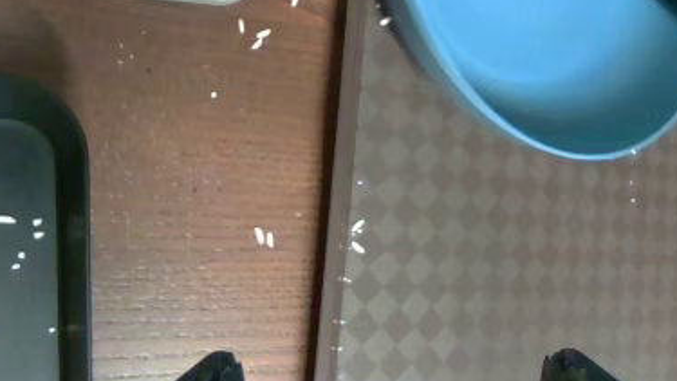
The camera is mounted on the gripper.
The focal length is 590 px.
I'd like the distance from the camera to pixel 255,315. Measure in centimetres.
Maybe 24.9 cm.
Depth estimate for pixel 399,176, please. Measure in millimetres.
Around 272 mm.
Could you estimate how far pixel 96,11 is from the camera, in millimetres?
224 mm.
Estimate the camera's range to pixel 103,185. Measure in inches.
I'd say 8.9 in.
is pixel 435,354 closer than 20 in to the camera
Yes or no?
Yes.
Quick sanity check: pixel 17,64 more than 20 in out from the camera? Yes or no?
No.
